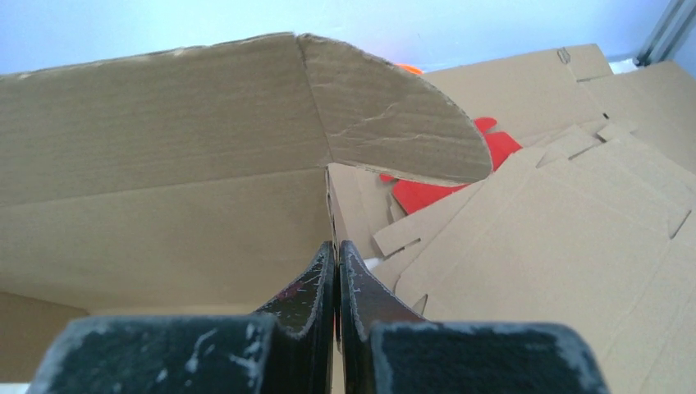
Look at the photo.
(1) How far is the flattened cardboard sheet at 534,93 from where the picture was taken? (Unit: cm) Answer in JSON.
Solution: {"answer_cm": 46.0}
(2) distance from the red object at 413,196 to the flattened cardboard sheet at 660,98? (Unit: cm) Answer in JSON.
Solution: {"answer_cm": 34.8}
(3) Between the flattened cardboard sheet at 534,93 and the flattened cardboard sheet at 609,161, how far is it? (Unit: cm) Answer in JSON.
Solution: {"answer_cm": 13.0}
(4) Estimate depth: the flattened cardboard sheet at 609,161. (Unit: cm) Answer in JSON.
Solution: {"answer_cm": 38.3}
